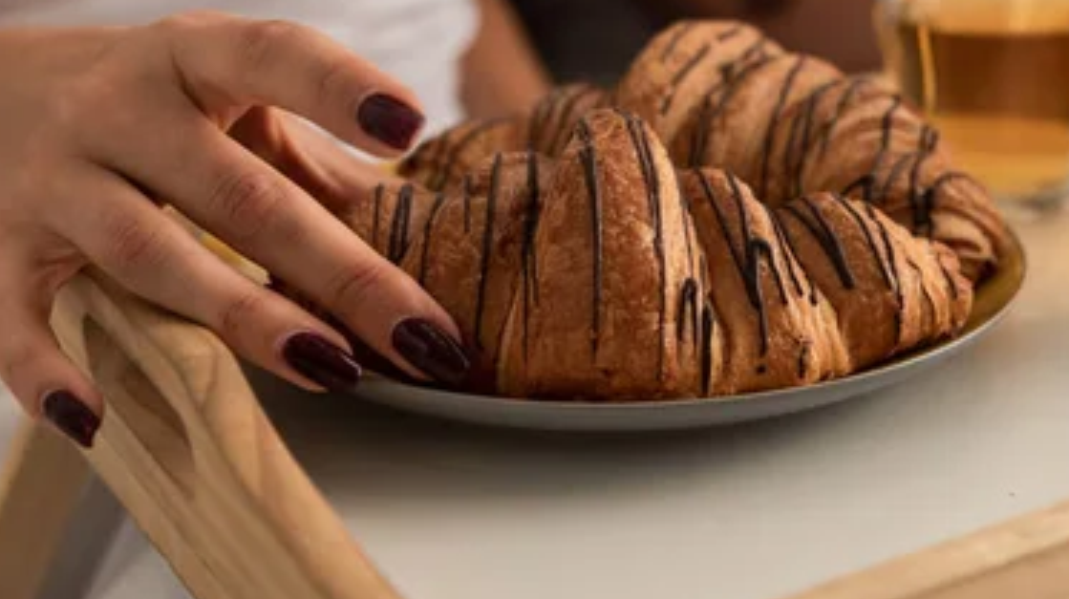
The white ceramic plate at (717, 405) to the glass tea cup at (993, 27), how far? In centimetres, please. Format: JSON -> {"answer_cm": 24.3}
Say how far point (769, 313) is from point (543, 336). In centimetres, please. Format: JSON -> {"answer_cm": 5.2}
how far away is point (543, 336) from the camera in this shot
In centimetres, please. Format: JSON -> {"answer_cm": 64.7}
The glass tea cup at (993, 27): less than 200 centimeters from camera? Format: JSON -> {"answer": true}
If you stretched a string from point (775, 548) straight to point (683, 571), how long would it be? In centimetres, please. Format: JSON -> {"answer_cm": 2.3}
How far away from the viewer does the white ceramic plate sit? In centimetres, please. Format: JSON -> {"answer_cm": 64.3}
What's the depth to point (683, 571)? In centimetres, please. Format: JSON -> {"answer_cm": 60.9}
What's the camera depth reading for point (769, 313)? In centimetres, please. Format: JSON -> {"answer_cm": 65.2}
